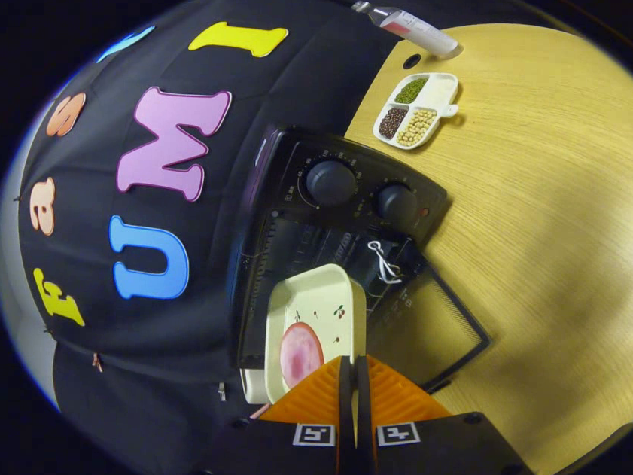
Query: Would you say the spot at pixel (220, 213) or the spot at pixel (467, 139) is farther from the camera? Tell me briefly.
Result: That would be the spot at pixel (220, 213).
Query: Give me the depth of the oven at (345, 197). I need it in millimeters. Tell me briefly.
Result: It's about 180 mm away.
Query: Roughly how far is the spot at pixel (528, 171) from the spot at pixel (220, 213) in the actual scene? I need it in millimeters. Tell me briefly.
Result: Around 728 mm, point to point.
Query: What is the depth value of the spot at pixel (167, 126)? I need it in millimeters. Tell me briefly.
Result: Roughly 550 mm from the viewpoint.
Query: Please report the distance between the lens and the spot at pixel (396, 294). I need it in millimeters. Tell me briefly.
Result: It's about 259 mm away.
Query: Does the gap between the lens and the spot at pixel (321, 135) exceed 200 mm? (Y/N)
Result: N
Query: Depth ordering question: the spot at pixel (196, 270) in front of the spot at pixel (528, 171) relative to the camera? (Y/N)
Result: N
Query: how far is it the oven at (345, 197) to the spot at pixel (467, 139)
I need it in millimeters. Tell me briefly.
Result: It's about 190 mm.
